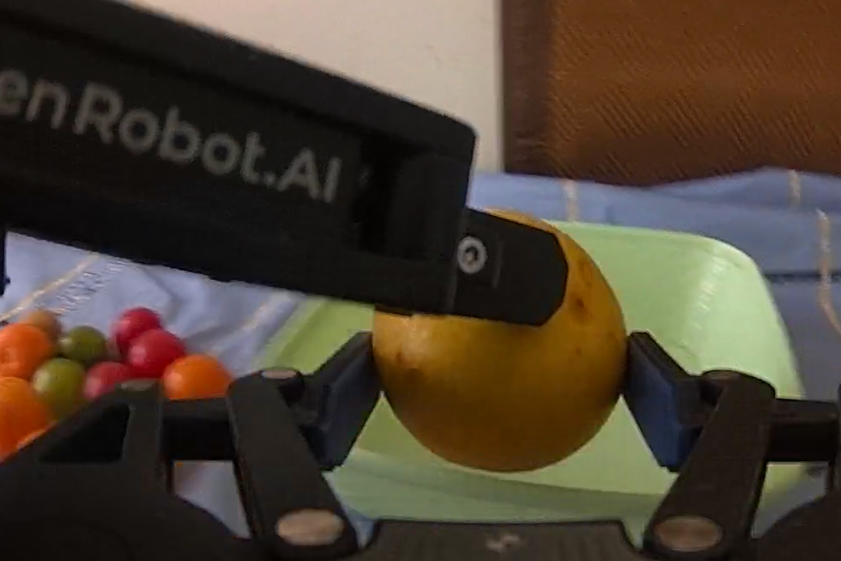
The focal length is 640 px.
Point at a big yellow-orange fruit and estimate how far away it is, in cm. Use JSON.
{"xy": [491, 395], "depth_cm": 10.8}
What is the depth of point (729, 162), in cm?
40.7
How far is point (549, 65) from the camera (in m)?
0.411
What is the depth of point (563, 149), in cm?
43.0
